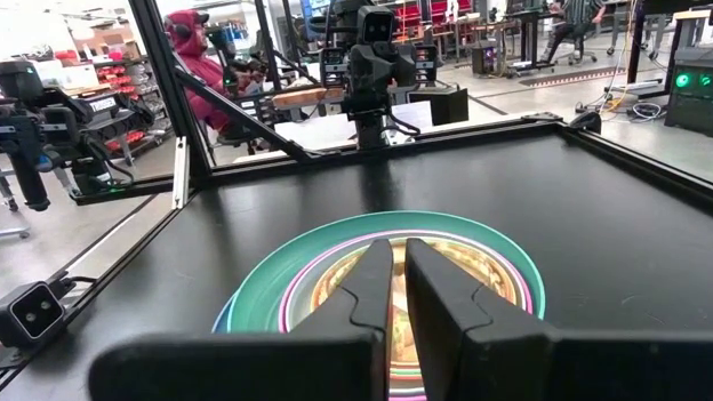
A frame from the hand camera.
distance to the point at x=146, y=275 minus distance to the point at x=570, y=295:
154 mm
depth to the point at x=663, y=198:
440 mm
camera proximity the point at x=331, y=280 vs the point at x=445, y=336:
the point at x=445, y=336
